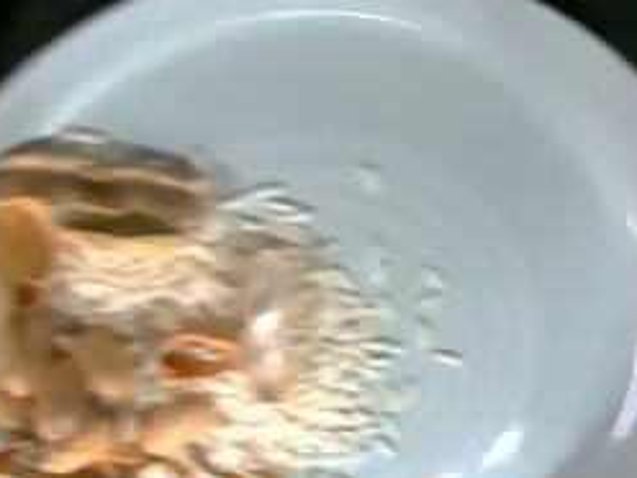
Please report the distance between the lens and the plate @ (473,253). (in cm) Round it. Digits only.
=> 20
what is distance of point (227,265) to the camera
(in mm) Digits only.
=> 181
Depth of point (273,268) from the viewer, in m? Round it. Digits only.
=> 0.19
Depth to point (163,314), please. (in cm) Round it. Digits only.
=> 18
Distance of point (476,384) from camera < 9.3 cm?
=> Nope.
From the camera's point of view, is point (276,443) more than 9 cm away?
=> Yep.
